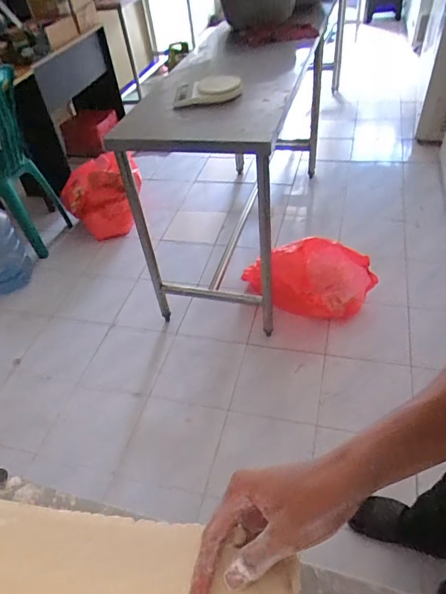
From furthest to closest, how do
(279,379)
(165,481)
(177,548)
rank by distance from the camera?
(279,379)
(165,481)
(177,548)

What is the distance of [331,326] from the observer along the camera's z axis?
1705mm

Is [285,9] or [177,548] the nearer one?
[177,548]

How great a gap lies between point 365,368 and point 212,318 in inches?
23.79

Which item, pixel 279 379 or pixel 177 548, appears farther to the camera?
pixel 279 379

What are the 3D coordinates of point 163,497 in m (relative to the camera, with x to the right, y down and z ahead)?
(-0.174, 0.591, 1.236)

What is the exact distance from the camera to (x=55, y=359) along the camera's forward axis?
1.760m

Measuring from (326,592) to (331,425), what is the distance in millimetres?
1048

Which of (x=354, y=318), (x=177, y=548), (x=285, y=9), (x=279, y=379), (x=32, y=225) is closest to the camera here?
(x=177, y=548)

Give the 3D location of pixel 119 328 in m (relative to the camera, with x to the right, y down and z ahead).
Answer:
(-0.417, 0.127, 1.712)

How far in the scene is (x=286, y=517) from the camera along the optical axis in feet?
1.011

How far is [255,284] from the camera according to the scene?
1.861 m

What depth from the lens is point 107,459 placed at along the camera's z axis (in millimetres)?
1350

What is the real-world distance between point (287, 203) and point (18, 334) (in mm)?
1739

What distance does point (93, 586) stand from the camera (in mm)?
361

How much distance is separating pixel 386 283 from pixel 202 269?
90.5cm

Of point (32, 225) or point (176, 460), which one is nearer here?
point (176, 460)

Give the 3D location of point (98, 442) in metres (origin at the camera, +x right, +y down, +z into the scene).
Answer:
(-0.406, 0.479, 1.379)

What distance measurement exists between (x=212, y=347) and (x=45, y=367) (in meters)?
0.704

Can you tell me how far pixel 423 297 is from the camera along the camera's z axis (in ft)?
6.037

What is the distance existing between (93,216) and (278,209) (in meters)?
1.147

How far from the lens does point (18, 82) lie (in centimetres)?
188.0

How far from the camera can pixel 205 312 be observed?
1.657m
